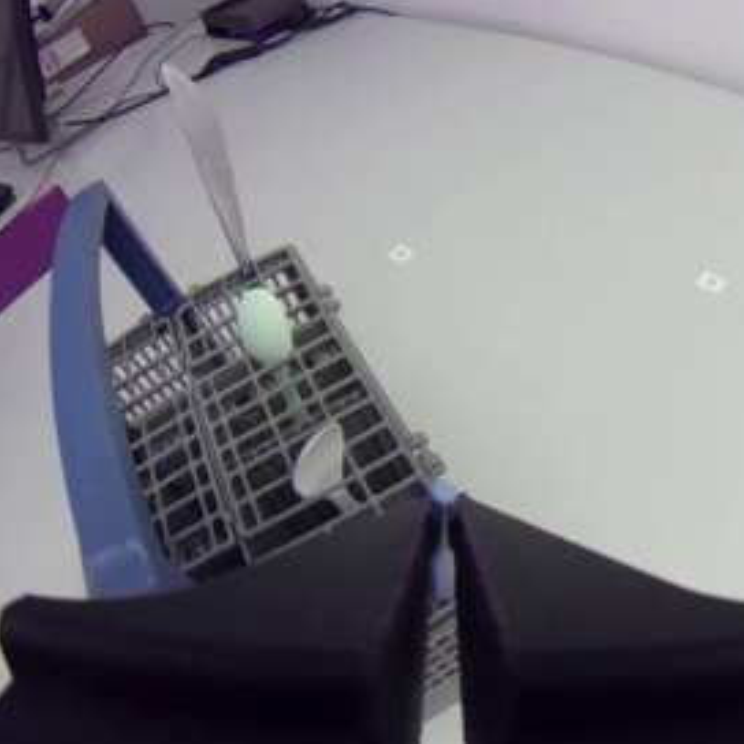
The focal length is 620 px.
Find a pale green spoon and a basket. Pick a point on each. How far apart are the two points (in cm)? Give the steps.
Pale green spoon: at (263, 321), depth ≈ 25.5 cm
Basket: at (225, 447), depth ≈ 24.0 cm
Difference across the image ≈ 5.3 cm
Depth difference = 25.5 - 24.0 = 1.5 cm
Distance = sqrt(difference across the image^2 + depth difference^2) = sqrt(5.3^2 + 1.5^2) = 5.5 cm
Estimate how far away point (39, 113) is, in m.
0.74
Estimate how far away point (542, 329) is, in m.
0.41
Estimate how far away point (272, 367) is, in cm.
26.2
